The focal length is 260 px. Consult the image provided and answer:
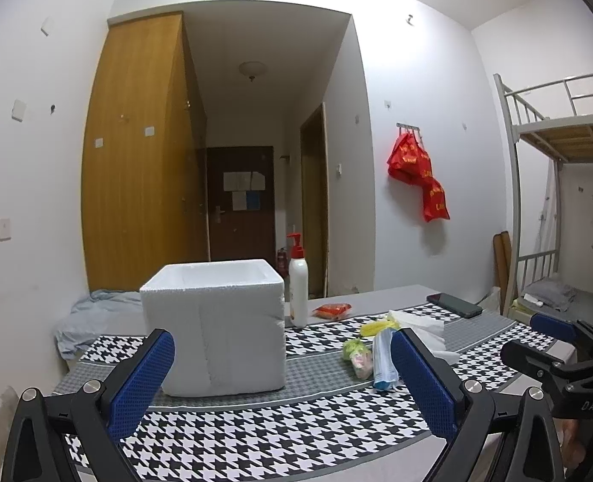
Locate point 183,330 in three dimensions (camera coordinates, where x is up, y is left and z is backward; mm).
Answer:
(-107, 135, -282)

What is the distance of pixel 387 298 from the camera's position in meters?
0.71

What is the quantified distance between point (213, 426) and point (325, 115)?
8.106 feet

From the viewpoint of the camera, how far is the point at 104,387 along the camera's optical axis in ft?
0.20

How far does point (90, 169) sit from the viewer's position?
1224 millimetres

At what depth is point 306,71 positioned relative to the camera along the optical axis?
2.49 metres

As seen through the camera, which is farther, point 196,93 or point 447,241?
point 196,93

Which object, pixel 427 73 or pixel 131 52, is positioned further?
pixel 427 73

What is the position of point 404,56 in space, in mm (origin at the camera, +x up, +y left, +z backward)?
(1445, -860, -1548)

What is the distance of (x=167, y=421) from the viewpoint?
0.24m

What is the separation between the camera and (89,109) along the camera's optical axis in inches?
45.79

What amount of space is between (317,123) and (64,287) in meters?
2.58

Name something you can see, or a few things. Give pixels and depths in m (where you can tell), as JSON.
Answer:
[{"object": "white tissue pack", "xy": [420, 323], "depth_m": 0.391}, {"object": "white foam box", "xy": [216, 323], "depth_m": 0.294}, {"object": "pump bottle", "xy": [298, 285], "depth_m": 0.535}, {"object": "blue face mask", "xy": [382, 361], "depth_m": 0.332}, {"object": "bunk bed", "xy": [561, 195]}]

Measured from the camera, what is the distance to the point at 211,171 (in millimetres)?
3814

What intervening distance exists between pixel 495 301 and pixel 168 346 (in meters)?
2.52

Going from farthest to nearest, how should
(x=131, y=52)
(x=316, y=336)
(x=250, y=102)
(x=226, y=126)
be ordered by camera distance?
(x=226, y=126) > (x=250, y=102) > (x=131, y=52) > (x=316, y=336)

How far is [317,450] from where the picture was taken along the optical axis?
213 mm

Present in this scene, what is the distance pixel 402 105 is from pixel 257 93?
7.116 feet
